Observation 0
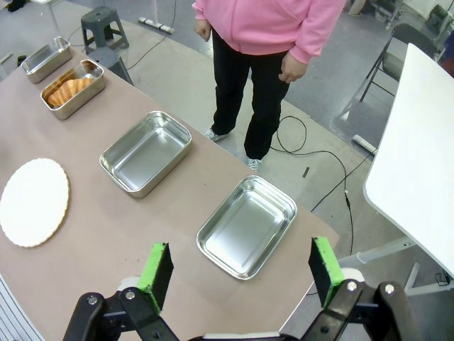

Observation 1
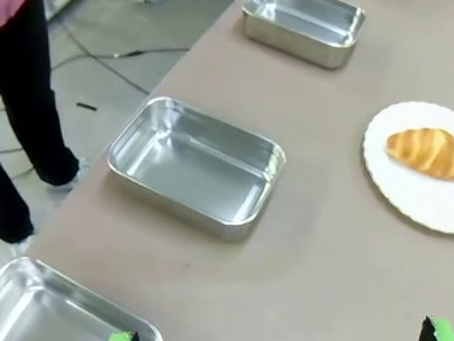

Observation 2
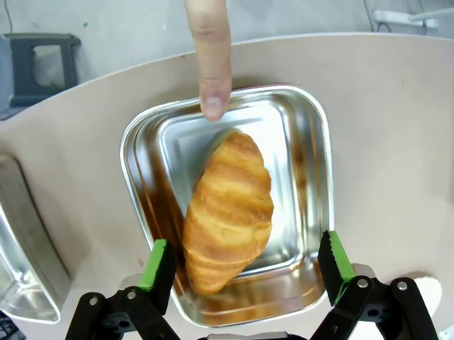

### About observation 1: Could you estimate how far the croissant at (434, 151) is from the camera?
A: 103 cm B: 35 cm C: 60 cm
C

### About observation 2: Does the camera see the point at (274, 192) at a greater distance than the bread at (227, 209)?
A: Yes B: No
A

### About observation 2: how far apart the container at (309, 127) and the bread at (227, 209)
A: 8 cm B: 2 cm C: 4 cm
A

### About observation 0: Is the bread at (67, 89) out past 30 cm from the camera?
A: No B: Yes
B

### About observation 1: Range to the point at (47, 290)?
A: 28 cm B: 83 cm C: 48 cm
C

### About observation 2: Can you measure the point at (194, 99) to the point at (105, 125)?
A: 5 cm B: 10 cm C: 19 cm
B

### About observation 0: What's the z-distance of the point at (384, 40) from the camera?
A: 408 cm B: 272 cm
B

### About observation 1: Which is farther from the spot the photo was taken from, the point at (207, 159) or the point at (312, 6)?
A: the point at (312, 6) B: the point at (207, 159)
A

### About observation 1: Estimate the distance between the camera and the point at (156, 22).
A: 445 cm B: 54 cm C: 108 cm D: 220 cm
D

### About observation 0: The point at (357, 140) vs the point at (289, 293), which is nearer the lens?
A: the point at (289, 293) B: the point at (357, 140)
A

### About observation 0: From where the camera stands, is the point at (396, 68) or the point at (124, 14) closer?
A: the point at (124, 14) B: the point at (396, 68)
B

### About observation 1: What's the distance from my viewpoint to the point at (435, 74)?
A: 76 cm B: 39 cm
A

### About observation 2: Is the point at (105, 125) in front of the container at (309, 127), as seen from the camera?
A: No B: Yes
A

